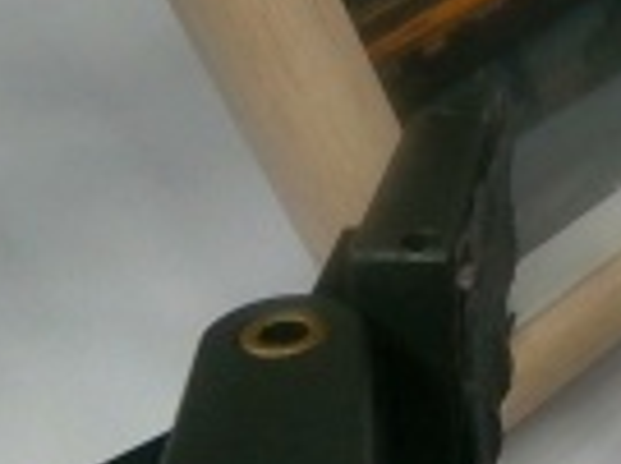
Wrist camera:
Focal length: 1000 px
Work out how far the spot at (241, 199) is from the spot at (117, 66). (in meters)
~0.059 m.
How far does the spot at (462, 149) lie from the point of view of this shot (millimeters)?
~87 mm.
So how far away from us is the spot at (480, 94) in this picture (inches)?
~6.3 in.
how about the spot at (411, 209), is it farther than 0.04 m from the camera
Yes.
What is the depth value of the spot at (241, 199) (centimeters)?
~23.0 cm.
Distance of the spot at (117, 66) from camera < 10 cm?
No.
